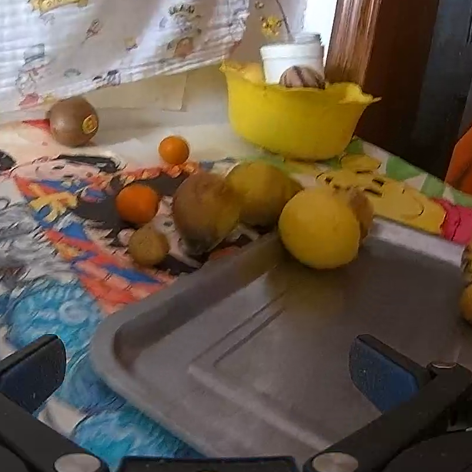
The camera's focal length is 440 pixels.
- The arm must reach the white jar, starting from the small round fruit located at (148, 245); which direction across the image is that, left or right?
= right
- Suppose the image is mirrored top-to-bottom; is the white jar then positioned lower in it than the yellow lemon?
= yes
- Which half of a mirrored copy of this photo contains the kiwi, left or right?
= right
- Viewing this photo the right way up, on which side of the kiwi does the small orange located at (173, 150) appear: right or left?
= right
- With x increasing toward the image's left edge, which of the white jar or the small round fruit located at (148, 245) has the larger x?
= the small round fruit
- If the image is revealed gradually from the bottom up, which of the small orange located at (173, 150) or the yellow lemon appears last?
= the small orange
